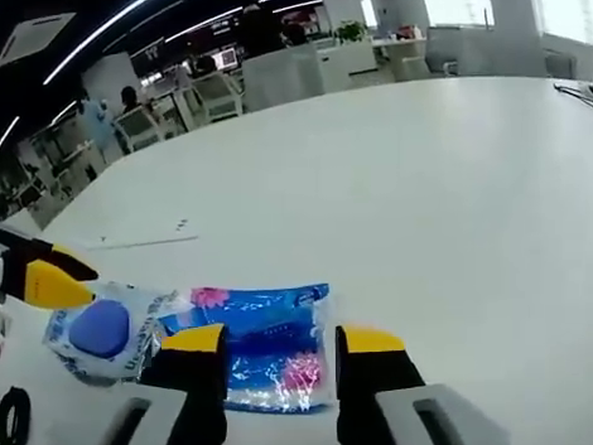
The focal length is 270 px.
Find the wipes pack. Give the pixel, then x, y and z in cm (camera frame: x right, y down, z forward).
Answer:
(105, 330), at (-19.9, 12.0, 21.2)

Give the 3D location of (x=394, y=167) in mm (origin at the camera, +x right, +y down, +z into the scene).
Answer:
(135, -74, 343)

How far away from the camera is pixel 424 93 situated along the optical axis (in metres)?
0.577

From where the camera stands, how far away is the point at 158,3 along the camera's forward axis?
306.2 cm

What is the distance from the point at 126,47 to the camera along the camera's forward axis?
367.0 cm

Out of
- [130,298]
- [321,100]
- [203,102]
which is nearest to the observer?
[130,298]

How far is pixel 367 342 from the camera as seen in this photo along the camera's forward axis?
92mm

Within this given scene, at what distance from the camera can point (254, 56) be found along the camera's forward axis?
2.110 meters

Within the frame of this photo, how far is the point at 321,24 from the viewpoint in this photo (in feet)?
13.827

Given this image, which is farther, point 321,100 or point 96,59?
point 96,59

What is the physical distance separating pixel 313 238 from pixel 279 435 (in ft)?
0.629

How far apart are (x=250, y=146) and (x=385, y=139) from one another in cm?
28.2

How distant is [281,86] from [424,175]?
1.208 meters

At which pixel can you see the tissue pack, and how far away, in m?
(265, 339), 0.173 m

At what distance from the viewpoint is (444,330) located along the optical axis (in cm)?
16.1

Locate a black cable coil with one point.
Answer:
(10, 420)

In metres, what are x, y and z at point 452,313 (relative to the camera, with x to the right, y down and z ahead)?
(0.119, 0.070, 0.170)

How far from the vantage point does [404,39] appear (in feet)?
7.385

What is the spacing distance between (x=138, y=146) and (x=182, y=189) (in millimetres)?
2822

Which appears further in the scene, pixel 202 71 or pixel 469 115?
pixel 202 71
